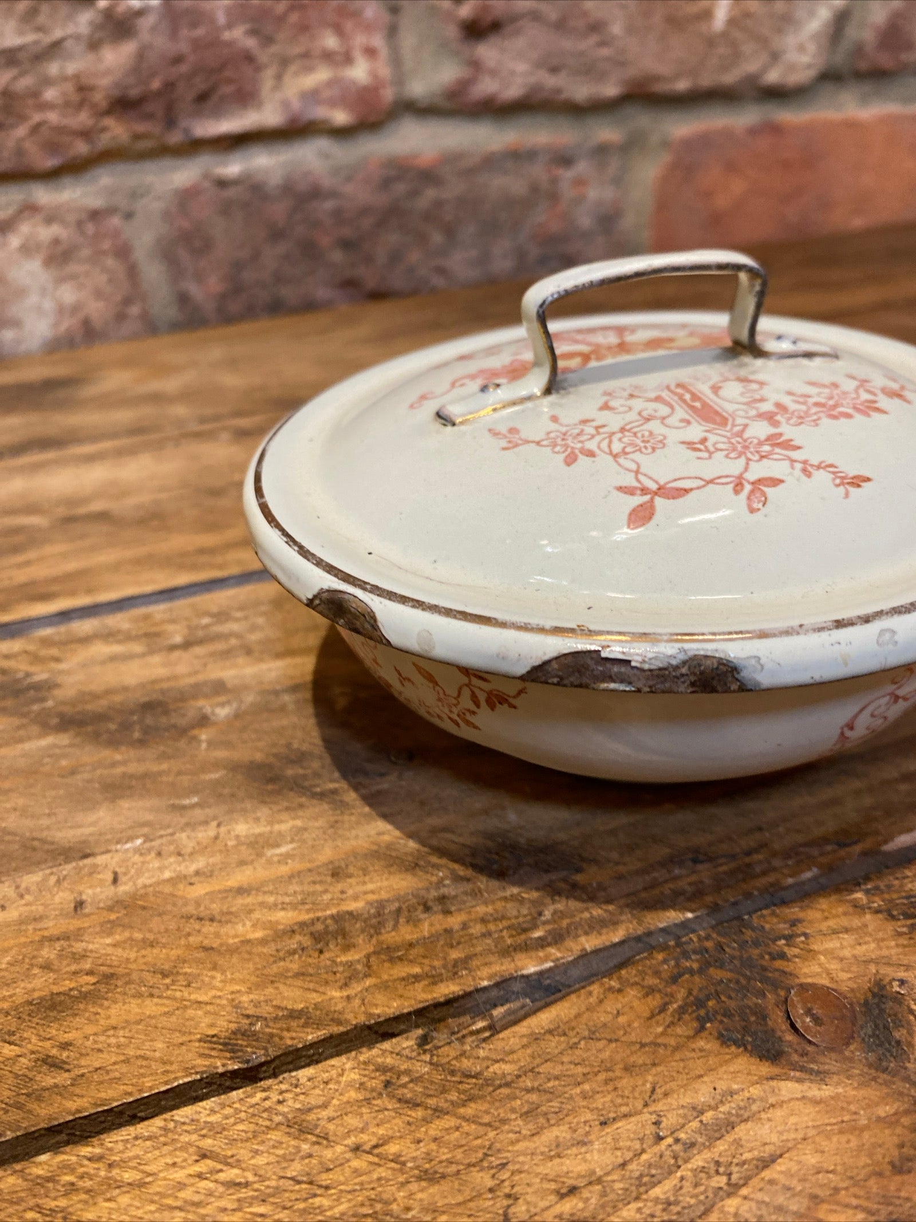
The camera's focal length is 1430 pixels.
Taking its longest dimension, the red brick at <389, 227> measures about 20 cm.
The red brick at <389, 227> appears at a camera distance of 64 cm.
